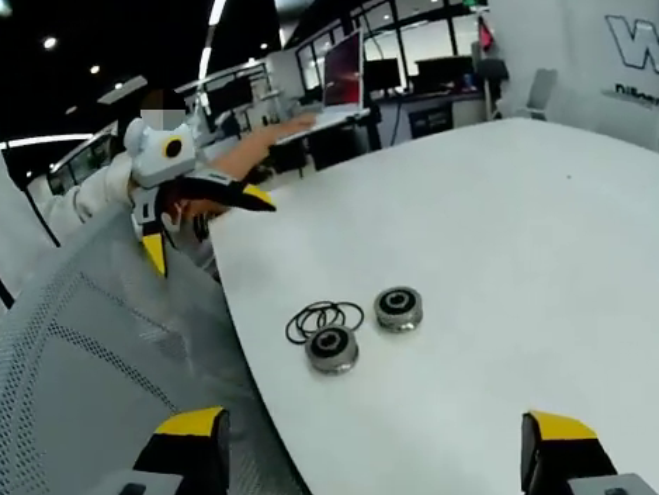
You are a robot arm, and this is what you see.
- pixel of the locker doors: Locker doors not visible
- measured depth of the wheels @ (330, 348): 22 cm
